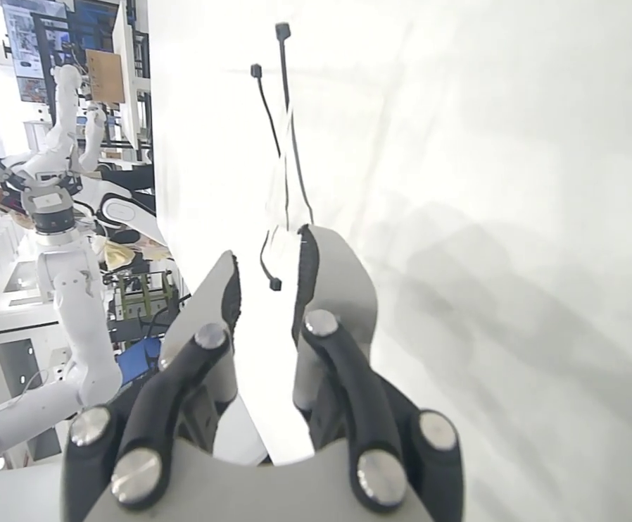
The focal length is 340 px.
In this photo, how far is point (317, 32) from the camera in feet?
0.54

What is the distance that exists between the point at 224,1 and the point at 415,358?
1.018ft

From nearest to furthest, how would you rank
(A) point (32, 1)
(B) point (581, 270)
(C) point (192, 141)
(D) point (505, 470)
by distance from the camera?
(B) point (581, 270), (D) point (505, 470), (C) point (192, 141), (A) point (32, 1)

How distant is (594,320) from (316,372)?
0.07 m

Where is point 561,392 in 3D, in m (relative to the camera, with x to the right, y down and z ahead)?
(0.067, 0.036, 0.099)

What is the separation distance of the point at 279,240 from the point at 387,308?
102 millimetres

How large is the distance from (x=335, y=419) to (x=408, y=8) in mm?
142

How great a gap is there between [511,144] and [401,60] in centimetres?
5.5

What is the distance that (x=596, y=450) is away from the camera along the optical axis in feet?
0.31

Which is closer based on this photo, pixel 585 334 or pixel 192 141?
pixel 585 334

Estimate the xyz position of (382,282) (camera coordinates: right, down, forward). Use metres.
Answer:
(0.029, 0.009, 0.150)

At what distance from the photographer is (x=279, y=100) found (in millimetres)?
203

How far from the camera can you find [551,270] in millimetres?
98

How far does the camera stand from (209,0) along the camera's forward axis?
0.941ft

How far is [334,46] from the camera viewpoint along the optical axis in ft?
0.51

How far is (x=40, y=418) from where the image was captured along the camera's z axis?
0.55 metres

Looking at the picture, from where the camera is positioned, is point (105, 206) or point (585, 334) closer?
point (585, 334)

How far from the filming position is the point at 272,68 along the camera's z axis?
20.6cm

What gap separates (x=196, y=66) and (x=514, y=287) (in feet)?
1.25

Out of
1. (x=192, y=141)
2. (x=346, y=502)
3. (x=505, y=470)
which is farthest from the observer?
(x=192, y=141)

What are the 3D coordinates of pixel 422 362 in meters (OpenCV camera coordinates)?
(0.042, 0.041, 0.136)

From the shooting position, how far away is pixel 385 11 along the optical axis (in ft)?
0.43

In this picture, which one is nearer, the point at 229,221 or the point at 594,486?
the point at 594,486
